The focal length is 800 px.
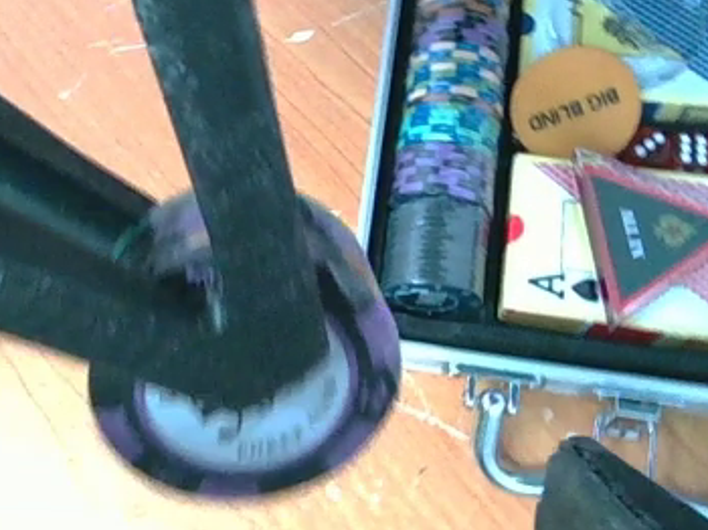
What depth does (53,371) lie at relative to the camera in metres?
0.33

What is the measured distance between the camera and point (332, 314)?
98 mm

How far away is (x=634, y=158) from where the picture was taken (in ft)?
1.09

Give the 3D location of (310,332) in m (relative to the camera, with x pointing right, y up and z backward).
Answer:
(-0.005, -0.008, -0.091)

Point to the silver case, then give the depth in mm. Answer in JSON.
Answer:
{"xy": [609, 377], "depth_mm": 290}

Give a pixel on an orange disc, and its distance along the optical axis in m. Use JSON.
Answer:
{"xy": [575, 100], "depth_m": 0.324}

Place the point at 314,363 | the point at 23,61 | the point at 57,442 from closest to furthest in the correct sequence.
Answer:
1. the point at 314,363
2. the point at 57,442
3. the point at 23,61

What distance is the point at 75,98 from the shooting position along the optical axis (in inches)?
14.64

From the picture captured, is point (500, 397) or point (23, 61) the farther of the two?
point (23, 61)

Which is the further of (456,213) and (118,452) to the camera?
(456,213)

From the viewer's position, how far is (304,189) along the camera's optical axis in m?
0.35

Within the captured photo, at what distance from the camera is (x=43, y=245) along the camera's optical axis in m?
0.08

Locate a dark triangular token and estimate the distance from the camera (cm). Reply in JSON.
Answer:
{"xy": [660, 241], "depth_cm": 30.7}

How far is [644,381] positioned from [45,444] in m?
0.23

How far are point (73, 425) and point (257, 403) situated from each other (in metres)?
0.25

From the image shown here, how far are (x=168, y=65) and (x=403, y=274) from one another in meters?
0.24

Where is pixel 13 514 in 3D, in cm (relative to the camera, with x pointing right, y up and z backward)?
(-13.6, -10.0, -31.0)

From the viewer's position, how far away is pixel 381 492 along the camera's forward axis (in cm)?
31.2

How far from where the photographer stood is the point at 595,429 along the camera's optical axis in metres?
0.31

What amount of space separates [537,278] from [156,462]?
226mm
